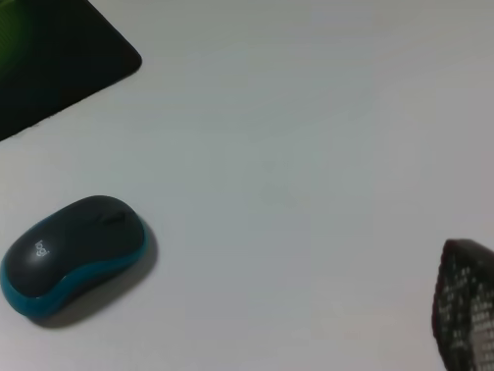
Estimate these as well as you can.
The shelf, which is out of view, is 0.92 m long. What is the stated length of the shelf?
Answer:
The stated length of the shelf is 0.92 m.
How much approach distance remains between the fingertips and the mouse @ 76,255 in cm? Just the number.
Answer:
21.6
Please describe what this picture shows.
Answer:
A computer mouse rests on a plain, pale surface, with part of a dark, flat object at the upper left and a dark, textured object at the right edge.
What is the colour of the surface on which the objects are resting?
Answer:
White or light grey
